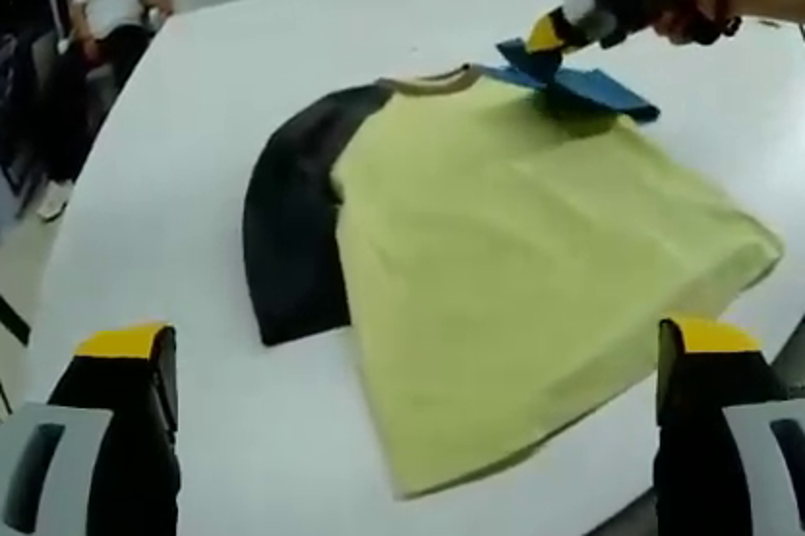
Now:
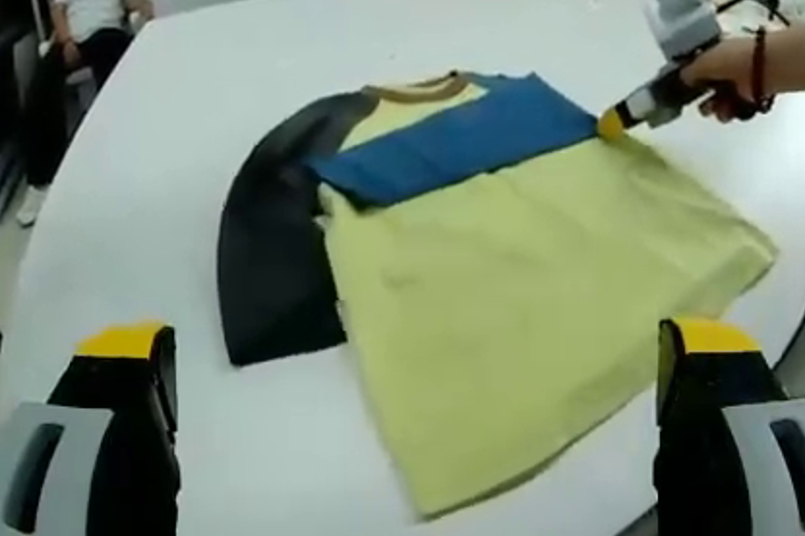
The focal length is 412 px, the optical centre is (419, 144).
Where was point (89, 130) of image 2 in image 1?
[113, 126]
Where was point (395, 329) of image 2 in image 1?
[398, 313]
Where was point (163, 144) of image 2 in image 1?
[182, 138]
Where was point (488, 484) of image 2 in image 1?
[478, 464]
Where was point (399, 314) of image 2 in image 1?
[402, 299]
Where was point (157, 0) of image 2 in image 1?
out of view
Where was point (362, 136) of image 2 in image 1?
[374, 128]
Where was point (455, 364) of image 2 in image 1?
[453, 347]
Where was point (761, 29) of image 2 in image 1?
moved
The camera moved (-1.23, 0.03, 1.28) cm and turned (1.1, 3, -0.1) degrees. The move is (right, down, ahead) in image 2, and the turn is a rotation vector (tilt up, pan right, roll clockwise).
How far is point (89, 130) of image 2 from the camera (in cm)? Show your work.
In image 1: (113, 126)
Lens distortion: too large to triangulate
Depth ≈ 42.8 cm
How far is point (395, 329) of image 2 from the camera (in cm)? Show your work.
In image 1: (398, 313)
Lens distortion: too large to triangulate
Depth ≈ 23.3 cm
